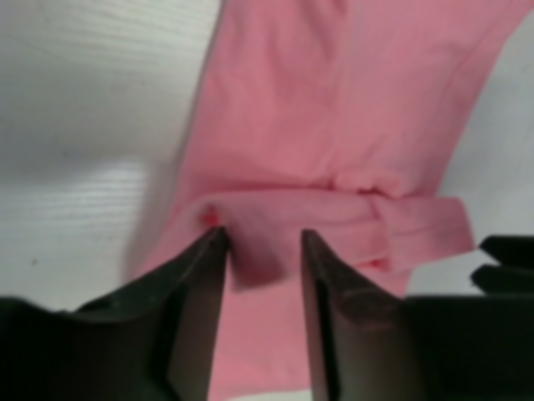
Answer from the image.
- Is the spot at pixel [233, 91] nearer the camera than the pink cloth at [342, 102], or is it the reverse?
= spot at pixel [233, 91]
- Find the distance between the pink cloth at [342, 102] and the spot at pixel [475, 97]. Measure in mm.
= 128
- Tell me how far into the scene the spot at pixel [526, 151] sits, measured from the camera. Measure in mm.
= 355
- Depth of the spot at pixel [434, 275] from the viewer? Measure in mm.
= 364
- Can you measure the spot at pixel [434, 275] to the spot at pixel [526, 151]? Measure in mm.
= 147
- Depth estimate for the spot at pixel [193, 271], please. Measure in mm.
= 99
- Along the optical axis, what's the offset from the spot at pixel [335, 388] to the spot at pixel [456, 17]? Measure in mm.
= 176
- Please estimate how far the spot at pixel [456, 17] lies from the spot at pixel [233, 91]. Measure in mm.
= 163
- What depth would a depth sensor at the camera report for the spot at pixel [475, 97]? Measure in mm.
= 283
